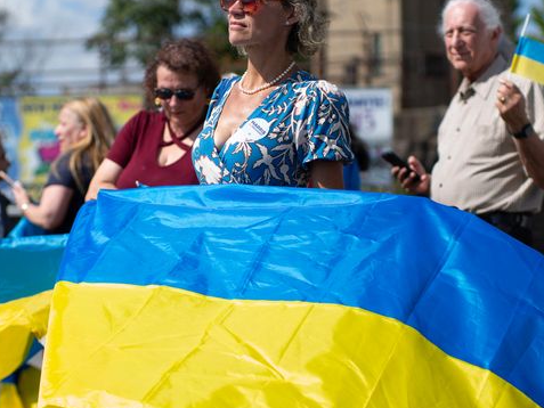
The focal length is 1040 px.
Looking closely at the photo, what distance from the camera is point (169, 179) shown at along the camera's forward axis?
3931 mm

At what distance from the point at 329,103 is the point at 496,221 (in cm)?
138

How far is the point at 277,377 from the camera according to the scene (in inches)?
90.9

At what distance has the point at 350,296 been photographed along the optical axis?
2.48 m

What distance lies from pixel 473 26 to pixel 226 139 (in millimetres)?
1488

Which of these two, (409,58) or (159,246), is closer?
(159,246)

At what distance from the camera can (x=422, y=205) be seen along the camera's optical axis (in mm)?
2761

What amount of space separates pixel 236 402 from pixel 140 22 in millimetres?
32967

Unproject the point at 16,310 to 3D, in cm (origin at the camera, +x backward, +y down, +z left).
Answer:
(-407, 42, 101)

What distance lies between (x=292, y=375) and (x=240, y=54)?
1.31 m

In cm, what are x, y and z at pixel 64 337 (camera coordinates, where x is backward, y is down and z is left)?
(-257, 33, 52)

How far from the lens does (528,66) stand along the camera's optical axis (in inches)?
141

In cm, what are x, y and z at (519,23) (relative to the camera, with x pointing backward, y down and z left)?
(-4959, -860, -1176)

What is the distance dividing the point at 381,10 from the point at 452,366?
122 feet

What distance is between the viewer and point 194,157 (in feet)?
10.3

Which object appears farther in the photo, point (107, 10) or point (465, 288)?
point (107, 10)

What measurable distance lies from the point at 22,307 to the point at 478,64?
2.06m

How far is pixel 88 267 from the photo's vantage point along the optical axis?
9.16ft

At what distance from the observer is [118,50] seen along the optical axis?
103ft

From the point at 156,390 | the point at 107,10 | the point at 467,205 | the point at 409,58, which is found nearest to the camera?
the point at 156,390

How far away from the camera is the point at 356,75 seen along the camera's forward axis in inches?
1075

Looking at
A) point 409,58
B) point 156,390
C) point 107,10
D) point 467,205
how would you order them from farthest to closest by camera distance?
point 107,10
point 409,58
point 467,205
point 156,390

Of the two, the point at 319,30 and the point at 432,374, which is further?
the point at 319,30
